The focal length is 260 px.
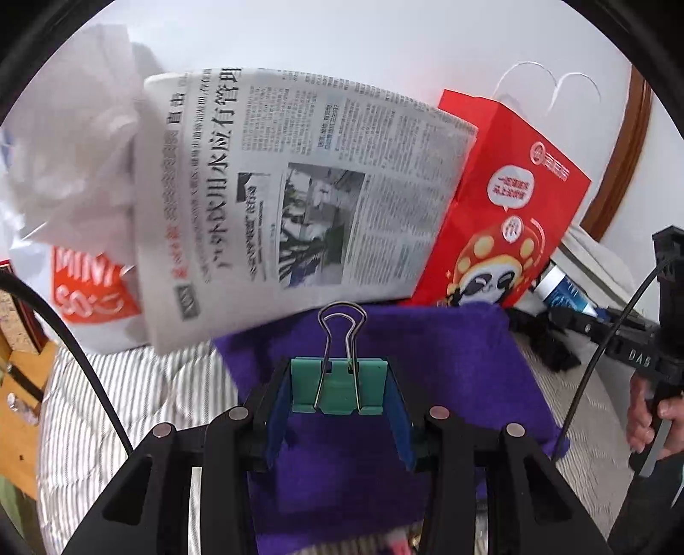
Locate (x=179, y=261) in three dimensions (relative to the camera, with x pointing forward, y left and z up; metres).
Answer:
(0.135, 0.094, 0.021)

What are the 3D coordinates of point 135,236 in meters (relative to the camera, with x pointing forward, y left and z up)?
(0.111, 0.112, 0.033)

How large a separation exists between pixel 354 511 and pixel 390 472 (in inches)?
1.89

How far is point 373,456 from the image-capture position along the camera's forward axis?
19.5 centimetres

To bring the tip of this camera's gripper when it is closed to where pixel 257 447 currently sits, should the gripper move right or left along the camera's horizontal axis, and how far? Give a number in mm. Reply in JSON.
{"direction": "left", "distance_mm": 23}

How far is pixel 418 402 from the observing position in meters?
0.080

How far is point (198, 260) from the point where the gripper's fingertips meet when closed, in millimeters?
106

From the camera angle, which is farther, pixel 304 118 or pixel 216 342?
pixel 216 342

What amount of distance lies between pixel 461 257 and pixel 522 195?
105 millimetres

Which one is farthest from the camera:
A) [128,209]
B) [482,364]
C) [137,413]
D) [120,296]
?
[482,364]

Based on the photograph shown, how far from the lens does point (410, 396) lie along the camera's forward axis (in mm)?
83

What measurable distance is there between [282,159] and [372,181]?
0.073m

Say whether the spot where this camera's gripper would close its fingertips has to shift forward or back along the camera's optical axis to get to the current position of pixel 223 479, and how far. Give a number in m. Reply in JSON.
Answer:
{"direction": "back", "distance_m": 0.083}

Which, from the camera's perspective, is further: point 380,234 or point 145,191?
point 380,234

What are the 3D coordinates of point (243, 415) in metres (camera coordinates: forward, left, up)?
(0.073, 0.029, -0.037)

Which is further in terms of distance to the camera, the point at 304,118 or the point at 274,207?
the point at 274,207

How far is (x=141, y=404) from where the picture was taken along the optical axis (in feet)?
0.582

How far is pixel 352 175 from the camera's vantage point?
186 mm

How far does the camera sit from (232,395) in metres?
0.213

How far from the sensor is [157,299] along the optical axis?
119 millimetres

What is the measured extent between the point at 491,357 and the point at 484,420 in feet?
0.319

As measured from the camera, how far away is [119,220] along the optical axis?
0.336 feet

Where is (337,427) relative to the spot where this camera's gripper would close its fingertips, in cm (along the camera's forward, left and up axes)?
(7.9, -0.1, -8.0)

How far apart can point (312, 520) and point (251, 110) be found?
29.7 cm

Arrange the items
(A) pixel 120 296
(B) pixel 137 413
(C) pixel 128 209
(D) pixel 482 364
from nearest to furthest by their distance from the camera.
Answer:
(C) pixel 128 209, (A) pixel 120 296, (B) pixel 137 413, (D) pixel 482 364

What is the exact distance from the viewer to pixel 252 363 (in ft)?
0.671

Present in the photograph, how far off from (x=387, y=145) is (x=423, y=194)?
0.186 ft
